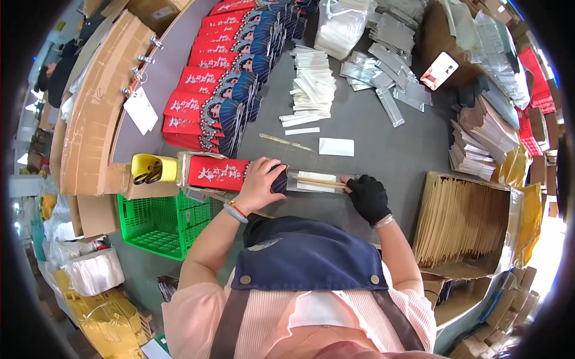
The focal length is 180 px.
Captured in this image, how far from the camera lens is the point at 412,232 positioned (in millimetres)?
441

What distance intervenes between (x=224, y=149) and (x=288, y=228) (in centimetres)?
26.1

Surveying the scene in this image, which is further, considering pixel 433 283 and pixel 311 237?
pixel 433 283

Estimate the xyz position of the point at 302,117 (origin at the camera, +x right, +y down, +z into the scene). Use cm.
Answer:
(3.4, -16.0, 47.2)

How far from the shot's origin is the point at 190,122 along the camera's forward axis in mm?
447

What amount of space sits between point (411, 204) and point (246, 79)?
1.908ft

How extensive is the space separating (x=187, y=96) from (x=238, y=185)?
1.012 ft

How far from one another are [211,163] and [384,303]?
19.63 inches

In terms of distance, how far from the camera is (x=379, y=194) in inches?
15.67

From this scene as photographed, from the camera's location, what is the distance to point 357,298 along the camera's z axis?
18.9 cm

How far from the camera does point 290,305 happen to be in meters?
0.185

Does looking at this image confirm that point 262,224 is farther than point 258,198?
Yes

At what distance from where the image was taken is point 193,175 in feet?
1.534

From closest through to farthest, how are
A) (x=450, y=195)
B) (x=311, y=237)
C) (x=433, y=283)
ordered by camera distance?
1. (x=311, y=237)
2. (x=450, y=195)
3. (x=433, y=283)

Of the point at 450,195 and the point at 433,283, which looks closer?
the point at 450,195

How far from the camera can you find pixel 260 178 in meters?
0.406

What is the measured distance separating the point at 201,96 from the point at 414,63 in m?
0.670

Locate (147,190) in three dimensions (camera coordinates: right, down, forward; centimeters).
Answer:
(-50.3, 4.5, 50.7)

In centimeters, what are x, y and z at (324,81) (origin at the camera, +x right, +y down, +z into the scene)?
(9.4, -25.4, 43.4)

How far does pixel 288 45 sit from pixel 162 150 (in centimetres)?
53.6

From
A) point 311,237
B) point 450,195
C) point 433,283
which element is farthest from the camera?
point 433,283

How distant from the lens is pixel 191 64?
448mm

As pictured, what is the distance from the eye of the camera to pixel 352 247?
272 mm
